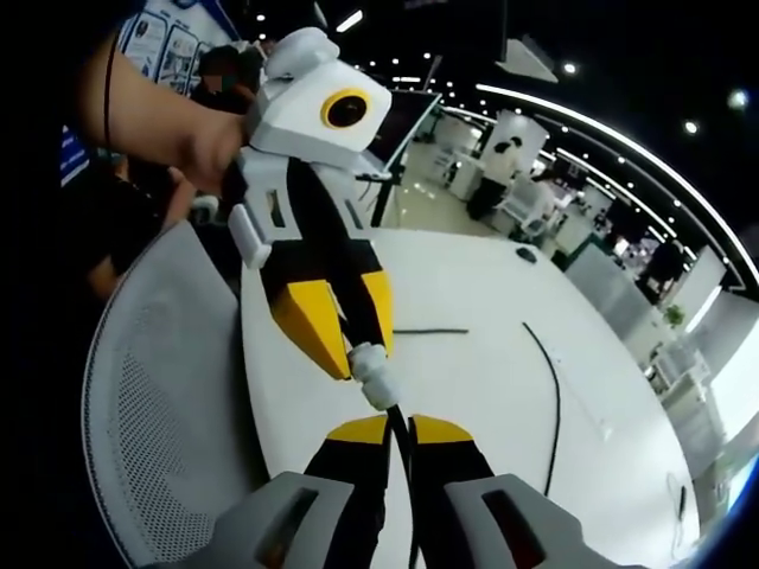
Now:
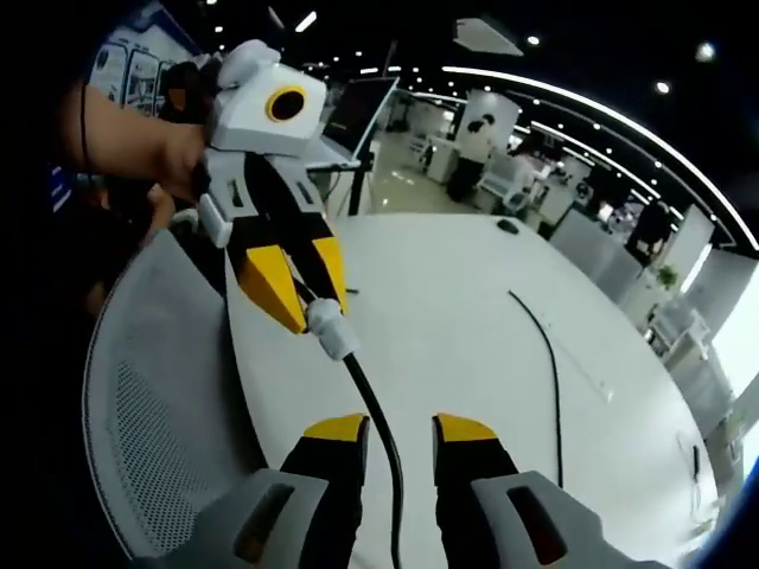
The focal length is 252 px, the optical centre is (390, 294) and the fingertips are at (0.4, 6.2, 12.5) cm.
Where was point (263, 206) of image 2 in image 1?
[307, 228]
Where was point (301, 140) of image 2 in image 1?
[354, 152]
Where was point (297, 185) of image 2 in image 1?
[345, 204]
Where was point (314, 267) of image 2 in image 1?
[361, 305]
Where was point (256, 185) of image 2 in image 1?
[300, 200]
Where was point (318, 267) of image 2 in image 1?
[365, 306]
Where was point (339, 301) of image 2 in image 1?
[385, 345]
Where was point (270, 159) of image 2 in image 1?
[317, 169]
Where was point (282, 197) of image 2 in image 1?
[329, 218]
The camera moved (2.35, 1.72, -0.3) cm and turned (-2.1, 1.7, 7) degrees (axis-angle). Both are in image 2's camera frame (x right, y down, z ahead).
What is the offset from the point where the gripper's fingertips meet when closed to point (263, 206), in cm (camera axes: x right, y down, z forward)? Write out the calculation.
Match in image 1: (307, 228)
Lens distortion: too large to triangulate
Depth ~ 14.0 cm
Right of the camera ~ -8.2 cm
Down from the camera ~ -5.7 cm
From the fingertips = (right, down, depth) - fingertips = (-8.2, -5.7, 14.0) - (0.4, 6.2, 12.5) = (-8.6, -11.9, 1.5) cm
Would closing now pinch that exact spot? no
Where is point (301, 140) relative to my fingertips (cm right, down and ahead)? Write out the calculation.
Match in image 1: (354, 152)
Lens distortion: too large to triangulate
Depth ~ 15.0 cm
Right of the camera ~ -6.5 cm
Down from the camera ~ -11.3 cm
From the fingertips = (right, down, depth) - fingertips = (-6.5, -11.3, 15.0) - (0.4, 6.2, 12.5) = (-6.9, -17.5, 2.5) cm
Would closing now pinch that exact spot? no
